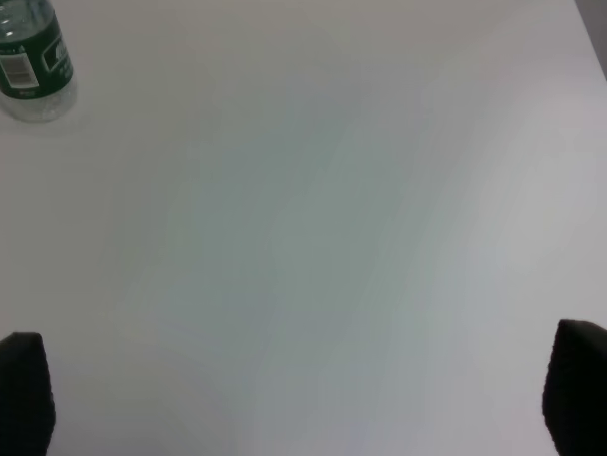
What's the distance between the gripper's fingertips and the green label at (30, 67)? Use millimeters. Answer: 337 mm.
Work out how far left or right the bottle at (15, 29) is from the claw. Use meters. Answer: Left: 0.154 m.
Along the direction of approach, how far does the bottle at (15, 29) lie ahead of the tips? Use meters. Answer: 0.286 m.
